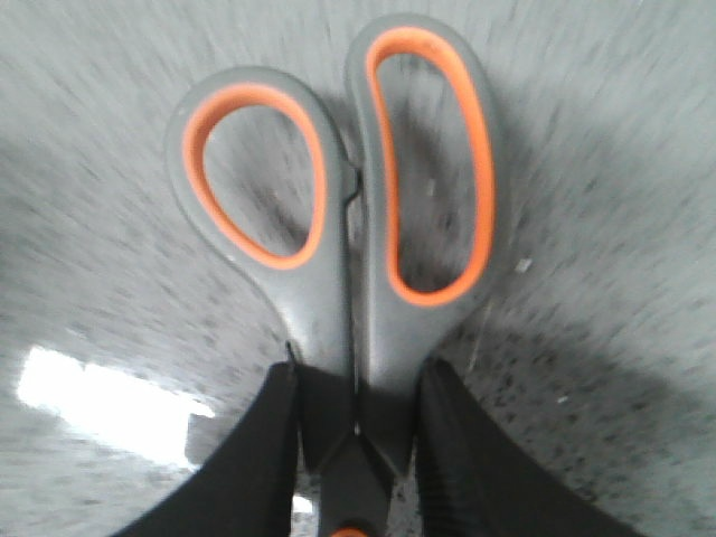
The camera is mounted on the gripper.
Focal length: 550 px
farther of the spot at (x=45, y=93) and the spot at (x=427, y=517): the spot at (x=45, y=93)
shallower of the spot at (x=224, y=95) and the spot at (x=69, y=461): the spot at (x=224, y=95)
farther from lens, the spot at (x=638, y=505) or the spot at (x=217, y=491): the spot at (x=638, y=505)
the spot at (x=69, y=461) ↔ the spot at (x=88, y=431) distance: 1.0 cm
camera range to the spot at (x=88, y=431): 15.5 cm
